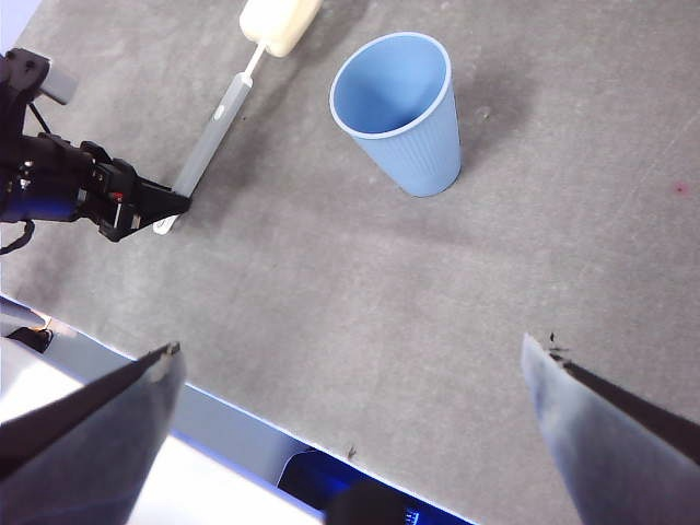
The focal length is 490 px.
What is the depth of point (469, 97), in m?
0.425
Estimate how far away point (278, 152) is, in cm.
48.8
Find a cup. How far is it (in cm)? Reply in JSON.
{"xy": [399, 109], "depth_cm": 39.9}
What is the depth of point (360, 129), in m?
0.367
